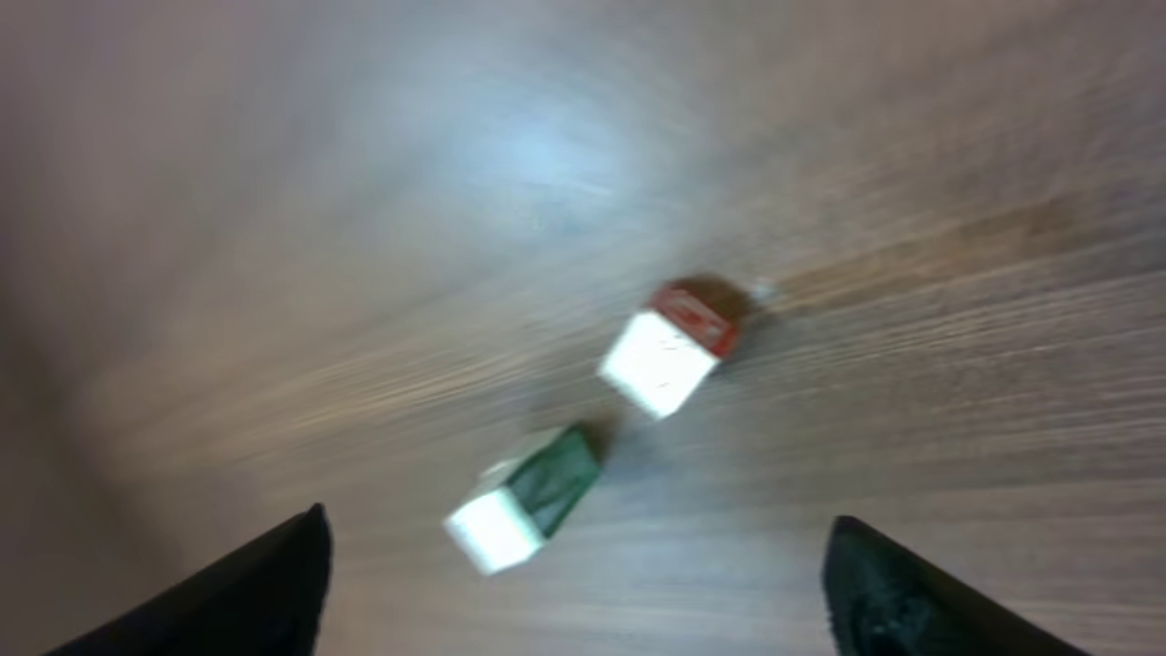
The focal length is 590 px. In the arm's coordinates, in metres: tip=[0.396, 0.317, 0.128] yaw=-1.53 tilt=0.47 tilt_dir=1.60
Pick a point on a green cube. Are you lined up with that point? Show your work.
Green cube: pixel (529, 496)
Spot straight below the gripper: (760, 280)
Error right in the picture ≈ -0.070 m
Error up in the picture ≈ -0.088 m
Picture right, in the arm's axes = (cos(yaw), sin(yaw)) = (cos(-1.53), sin(-1.53)) = (0.041, -0.999)
Picture up, in the arm's axes = (-sin(yaw), cos(yaw)) = (0.999, 0.041)
Move = error right × picture right + error up × picture up = -0.070 × (0.041, -0.999) + (-0.088) × (0.999, 0.041) = (-0.091, 0.066) m
New position = tip + move = (0.396, 0.317) + (-0.091, 0.066) = (0.305, 0.383) m
Length of the move = √((-0.091)² + 0.066²) = 0.112 m
Lined up (within 0.02 m)? 0.112 ≥ 0.02, so no
